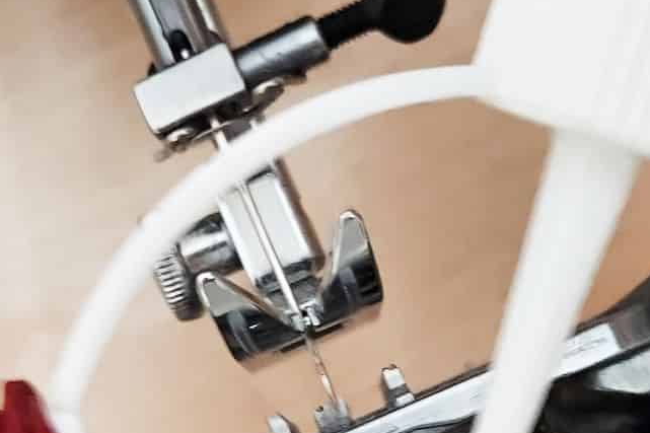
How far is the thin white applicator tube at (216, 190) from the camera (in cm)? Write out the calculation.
Endpoints: (47, 404), (474, 67)
True span ≈ 3.8 cm
Span in the image = √((474 - 47)² + (404 - 67)²) = 544 px
Focal length ≈ 1340 px
Depth = focal length · true span / span in the image = 1340 · 3.8 / 544 = 9.4 cm
